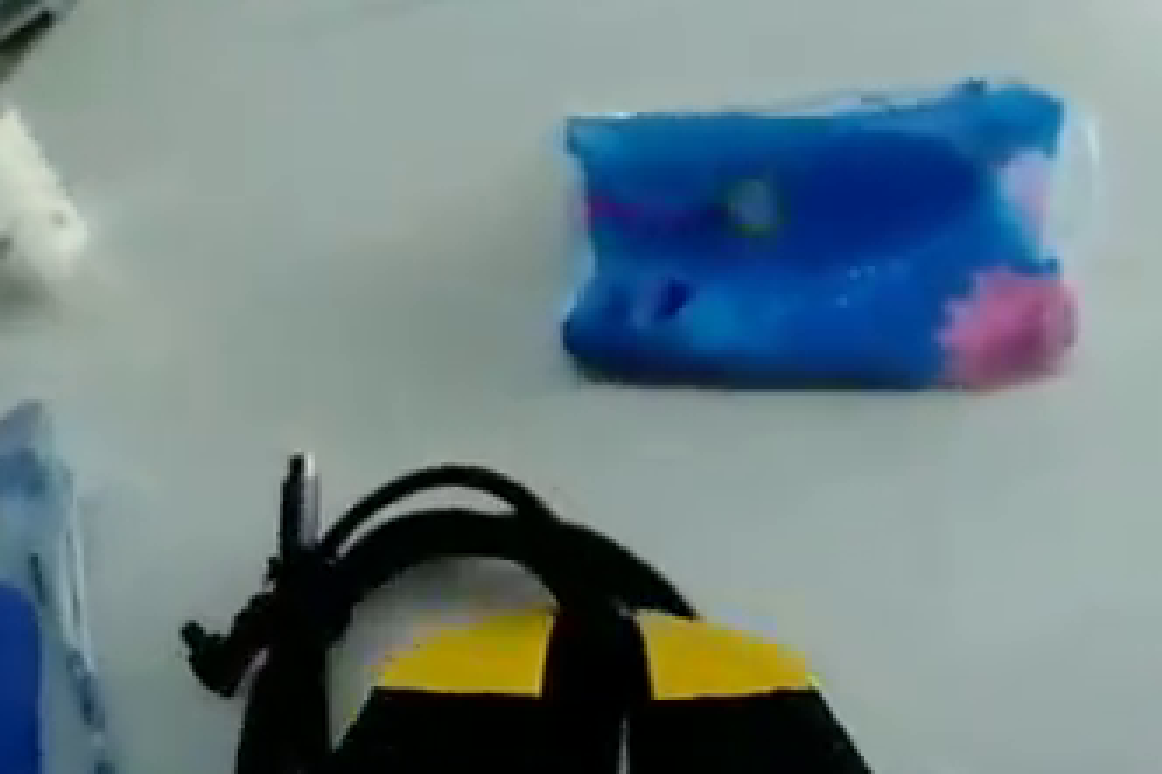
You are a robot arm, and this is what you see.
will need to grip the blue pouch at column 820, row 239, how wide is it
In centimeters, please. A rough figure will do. 7 centimeters or so.
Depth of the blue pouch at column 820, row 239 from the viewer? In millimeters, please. That's 184 millimeters.
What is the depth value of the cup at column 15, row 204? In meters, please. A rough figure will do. Maybe 0.26 meters.
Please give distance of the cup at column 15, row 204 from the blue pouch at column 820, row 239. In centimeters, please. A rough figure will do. Approximately 33 centimeters.
